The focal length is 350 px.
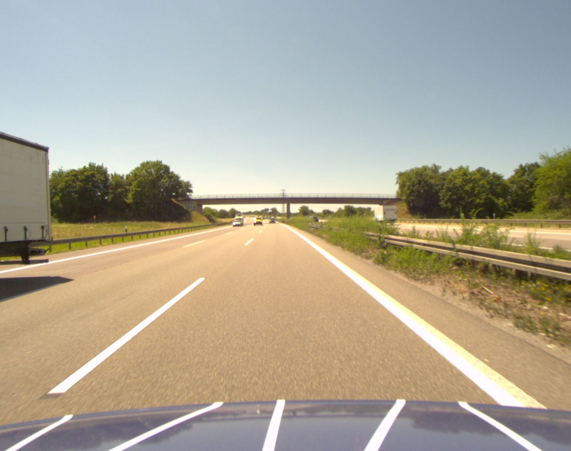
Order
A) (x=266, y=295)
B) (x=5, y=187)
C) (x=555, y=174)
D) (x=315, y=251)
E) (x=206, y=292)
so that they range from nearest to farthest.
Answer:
(x=266, y=295), (x=206, y=292), (x=5, y=187), (x=315, y=251), (x=555, y=174)

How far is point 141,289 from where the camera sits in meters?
8.89

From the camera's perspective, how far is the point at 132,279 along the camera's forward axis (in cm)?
1040

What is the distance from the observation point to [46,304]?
7551mm

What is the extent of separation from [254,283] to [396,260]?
4.94 metres

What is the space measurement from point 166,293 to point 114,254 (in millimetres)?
12542

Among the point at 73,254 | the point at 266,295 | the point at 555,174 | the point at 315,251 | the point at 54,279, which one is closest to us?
the point at 266,295

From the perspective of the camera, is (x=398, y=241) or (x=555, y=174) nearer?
(x=398, y=241)

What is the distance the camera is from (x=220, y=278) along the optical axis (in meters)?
9.95

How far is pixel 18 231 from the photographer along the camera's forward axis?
31.4 feet

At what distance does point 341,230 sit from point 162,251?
37.6ft

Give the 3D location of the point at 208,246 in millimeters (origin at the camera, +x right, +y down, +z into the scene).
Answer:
(-4750, 1312, 21822)

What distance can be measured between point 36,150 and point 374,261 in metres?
11.1

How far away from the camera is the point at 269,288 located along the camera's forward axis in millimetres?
8467

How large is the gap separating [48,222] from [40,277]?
2.01m

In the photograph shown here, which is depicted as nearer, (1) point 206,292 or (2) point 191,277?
(1) point 206,292

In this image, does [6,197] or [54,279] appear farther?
[54,279]

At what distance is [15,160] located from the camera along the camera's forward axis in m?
9.61

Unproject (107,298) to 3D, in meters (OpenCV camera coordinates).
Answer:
(-4.00, 1.64, 7.92)

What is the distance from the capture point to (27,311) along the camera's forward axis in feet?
22.6

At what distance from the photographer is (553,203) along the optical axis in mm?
45405

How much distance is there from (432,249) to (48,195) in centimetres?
1161

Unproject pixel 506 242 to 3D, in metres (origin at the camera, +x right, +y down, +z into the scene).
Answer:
(4.94, 0.38, 7.99)
